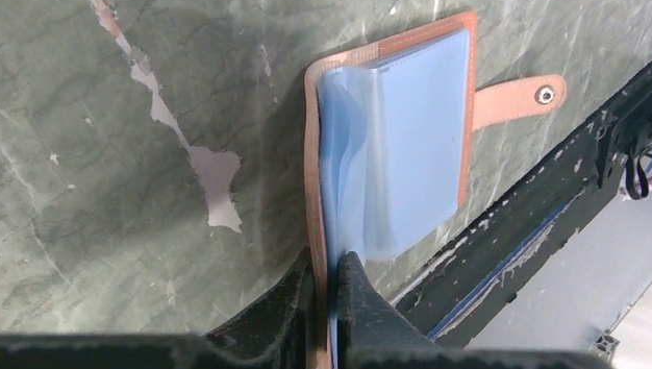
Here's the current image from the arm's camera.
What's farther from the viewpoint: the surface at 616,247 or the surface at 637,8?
My answer is the surface at 616,247.
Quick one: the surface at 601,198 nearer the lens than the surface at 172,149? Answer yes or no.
No
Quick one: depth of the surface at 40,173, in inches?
The depth is 4.9 inches.
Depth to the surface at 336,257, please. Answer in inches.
I'd estimate 5.2 inches.
